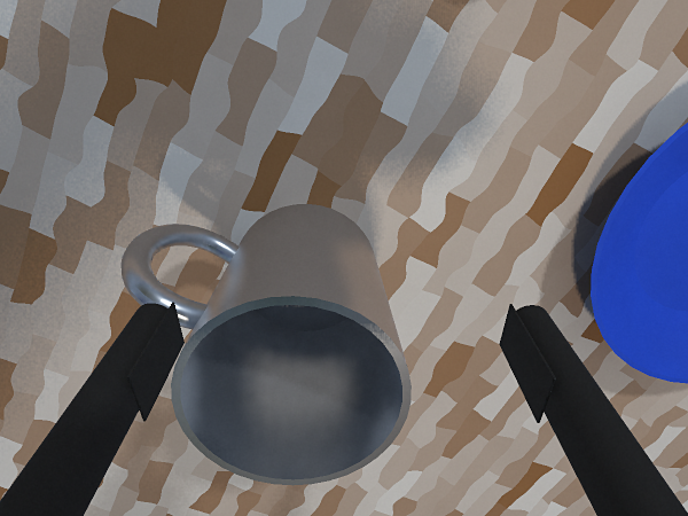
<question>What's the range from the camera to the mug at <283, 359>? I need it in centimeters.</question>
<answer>roughly 21.4 centimeters</answer>
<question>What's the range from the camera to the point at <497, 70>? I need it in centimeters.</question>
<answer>roughly 19.4 centimeters</answer>
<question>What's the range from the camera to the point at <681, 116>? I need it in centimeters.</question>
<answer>roughly 20.6 centimeters</answer>
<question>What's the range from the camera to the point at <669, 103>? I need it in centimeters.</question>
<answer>roughly 20.3 centimeters</answer>
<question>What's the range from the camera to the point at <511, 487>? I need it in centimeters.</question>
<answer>roughly 30.9 centimeters</answer>
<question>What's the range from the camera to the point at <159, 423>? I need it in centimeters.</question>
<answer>roughly 27.0 centimeters</answer>
